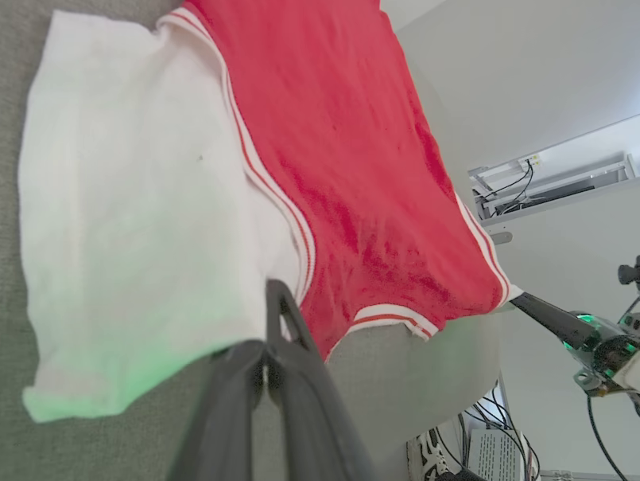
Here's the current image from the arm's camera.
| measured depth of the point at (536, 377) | 123.0 centimeters |
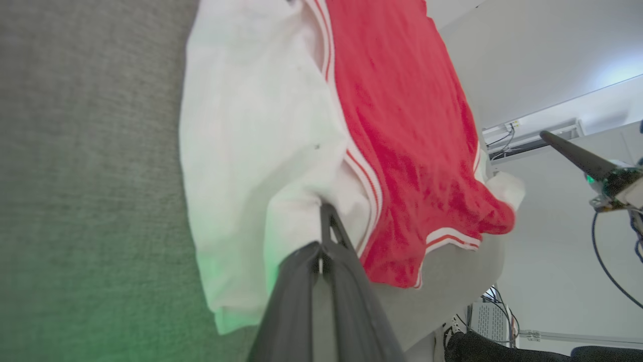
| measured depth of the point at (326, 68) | 12.9 centimeters |
